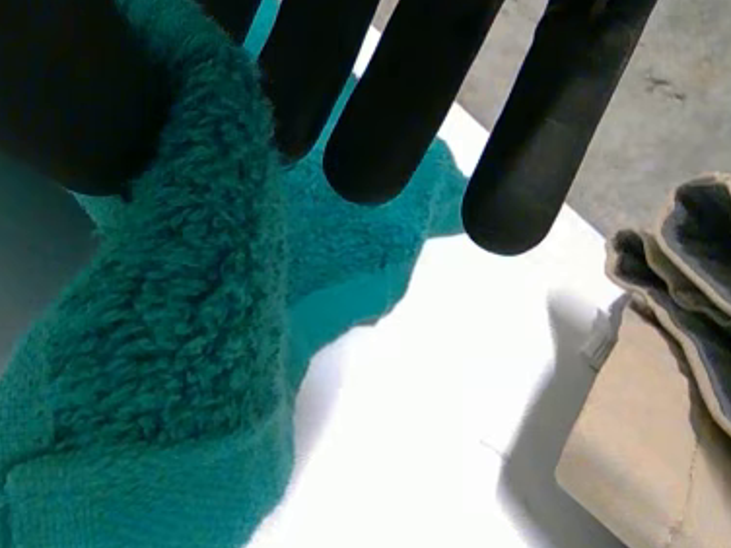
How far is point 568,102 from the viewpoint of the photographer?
0.397 ft

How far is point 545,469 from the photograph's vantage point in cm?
27.4

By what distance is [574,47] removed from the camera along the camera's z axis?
0.120 m

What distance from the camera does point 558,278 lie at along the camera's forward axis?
1.431 ft

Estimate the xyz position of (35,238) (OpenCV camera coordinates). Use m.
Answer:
(-0.077, -0.008, 0.172)

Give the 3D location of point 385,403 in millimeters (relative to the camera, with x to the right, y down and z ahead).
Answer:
(6, 39, 239)

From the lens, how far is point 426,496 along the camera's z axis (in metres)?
0.223

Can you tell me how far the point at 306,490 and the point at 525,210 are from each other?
0.105 meters

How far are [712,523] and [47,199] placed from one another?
7.33 inches

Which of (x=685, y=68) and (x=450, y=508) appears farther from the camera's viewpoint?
(x=685, y=68)

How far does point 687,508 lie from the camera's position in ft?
0.691

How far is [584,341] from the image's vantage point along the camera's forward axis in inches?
15.20

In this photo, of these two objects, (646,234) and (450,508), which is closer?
(450,508)

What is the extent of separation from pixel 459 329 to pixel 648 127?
1.184ft

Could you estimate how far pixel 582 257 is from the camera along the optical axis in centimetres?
50.6

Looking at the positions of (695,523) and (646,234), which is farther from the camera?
(646,234)

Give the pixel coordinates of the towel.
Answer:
[170, 331]

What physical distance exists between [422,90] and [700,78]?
1.685 feet
